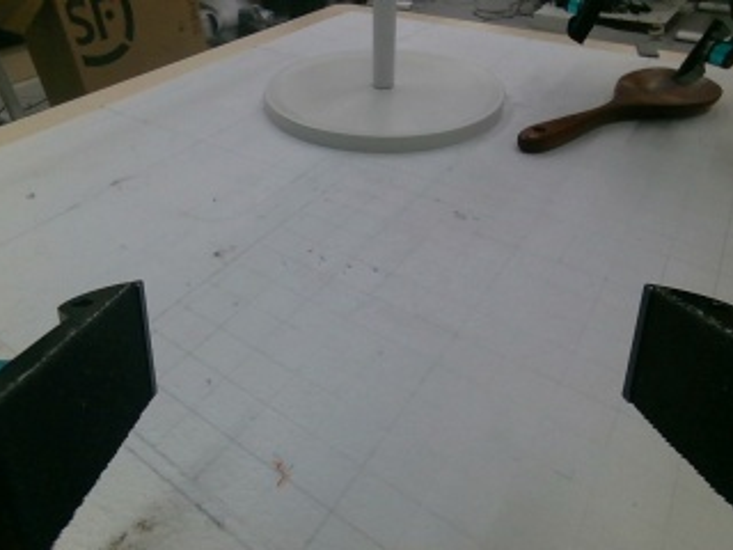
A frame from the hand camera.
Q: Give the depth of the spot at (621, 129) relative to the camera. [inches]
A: 17 inches
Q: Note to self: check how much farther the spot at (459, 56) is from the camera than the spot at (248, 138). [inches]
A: 7 inches
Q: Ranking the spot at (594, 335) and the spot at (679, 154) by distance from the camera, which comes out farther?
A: the spot at (679, 154)
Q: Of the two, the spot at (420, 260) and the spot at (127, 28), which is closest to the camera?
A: the spot at (420, 260)
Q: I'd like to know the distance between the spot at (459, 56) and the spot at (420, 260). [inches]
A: 15 inches
